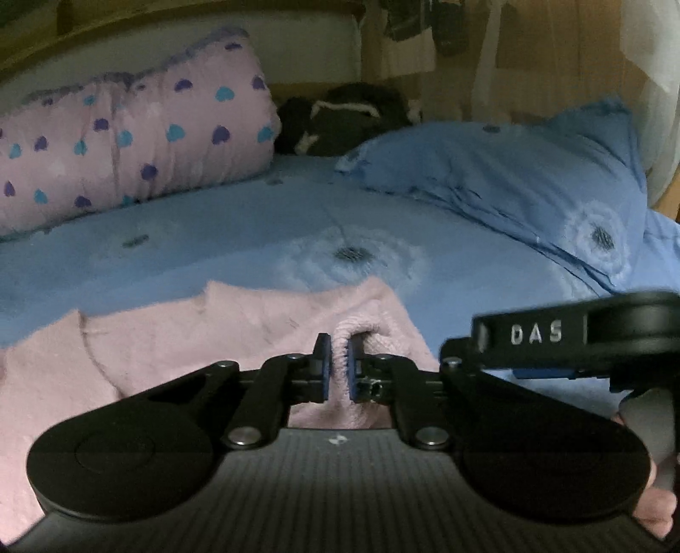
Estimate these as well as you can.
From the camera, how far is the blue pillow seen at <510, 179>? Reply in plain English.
The camera is 45.7 centimetres from the blue pillow seen at <510, 179>.
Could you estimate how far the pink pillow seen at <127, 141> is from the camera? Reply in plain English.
It's roughly 53.3 centimetres from the lens.
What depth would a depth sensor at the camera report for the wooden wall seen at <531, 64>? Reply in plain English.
53.4 centimetres from the camera.
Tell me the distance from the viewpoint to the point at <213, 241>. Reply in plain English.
45.0 centimetres, roughly.
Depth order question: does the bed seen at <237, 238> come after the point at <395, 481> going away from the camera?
Yes
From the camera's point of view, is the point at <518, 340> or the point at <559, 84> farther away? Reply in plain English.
It's the point at <559, 84>.
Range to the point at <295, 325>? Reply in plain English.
It's roughly 25.9 centimetres from the lens.
